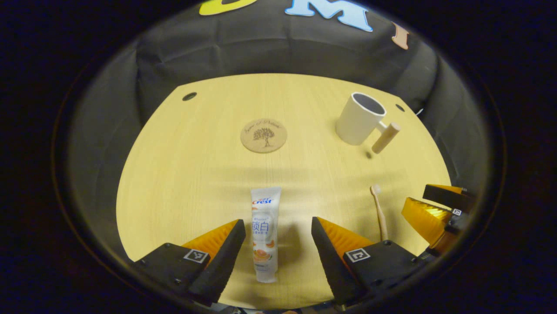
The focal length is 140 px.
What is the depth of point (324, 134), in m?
0.31
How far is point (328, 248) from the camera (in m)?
0.08
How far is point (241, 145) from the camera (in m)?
0.28
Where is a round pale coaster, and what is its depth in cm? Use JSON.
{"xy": [263, 132], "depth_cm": 30.3}
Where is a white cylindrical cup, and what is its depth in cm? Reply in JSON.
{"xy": [362, 114], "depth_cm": 21.9}
